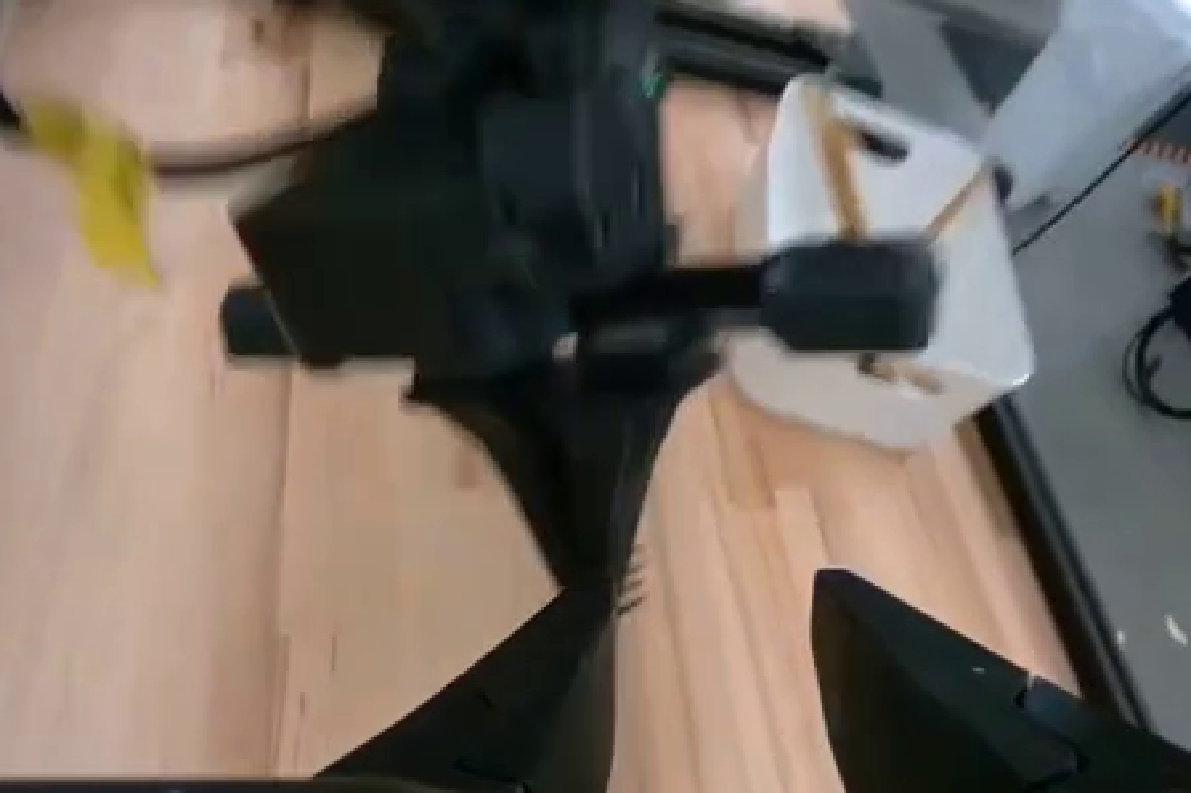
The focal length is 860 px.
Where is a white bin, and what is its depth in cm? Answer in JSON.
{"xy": [1157, 25], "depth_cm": 177.8}
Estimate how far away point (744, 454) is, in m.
0.446
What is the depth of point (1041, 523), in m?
0.476
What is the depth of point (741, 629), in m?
0.392
